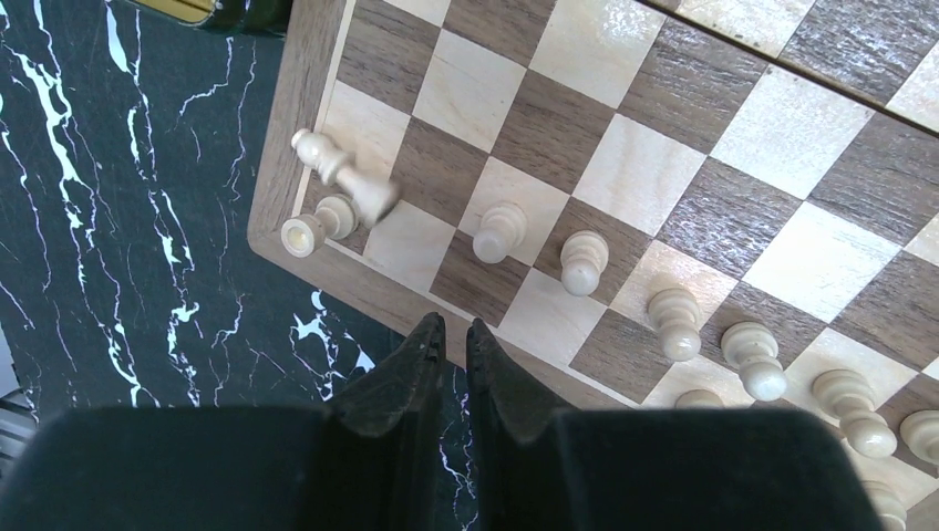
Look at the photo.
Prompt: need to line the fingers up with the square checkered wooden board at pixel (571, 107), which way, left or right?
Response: Right.

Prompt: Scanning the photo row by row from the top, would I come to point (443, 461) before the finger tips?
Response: No.

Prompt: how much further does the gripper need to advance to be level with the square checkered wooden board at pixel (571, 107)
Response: 5.2 cm.

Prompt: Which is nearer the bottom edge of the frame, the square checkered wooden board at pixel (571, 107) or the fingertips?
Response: The fingertips.

